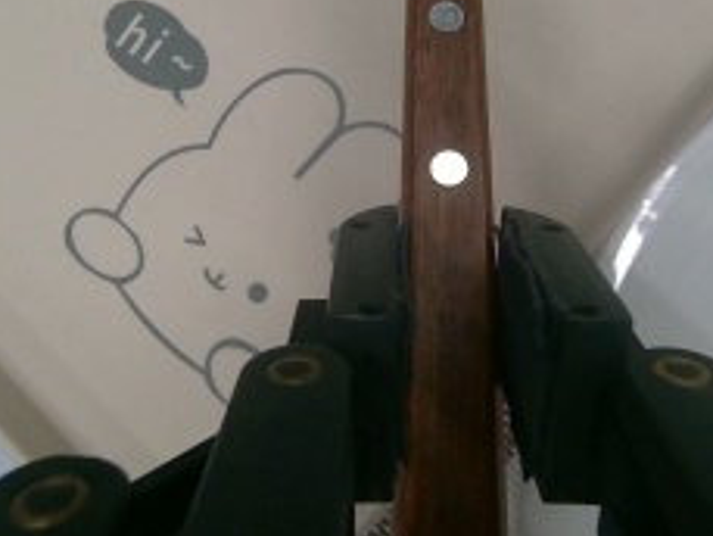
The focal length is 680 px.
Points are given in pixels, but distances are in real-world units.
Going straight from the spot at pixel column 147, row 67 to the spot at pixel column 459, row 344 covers one hundred nineteen millimetres.
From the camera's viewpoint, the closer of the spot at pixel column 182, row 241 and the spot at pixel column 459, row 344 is the spot at pixel column 459, row 344.
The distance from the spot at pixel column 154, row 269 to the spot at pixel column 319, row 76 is sixty millimetres.
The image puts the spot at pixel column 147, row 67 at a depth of one hundred sixty-eight millimetres.
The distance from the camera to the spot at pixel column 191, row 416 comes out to one hundred fifty-two millimetres.
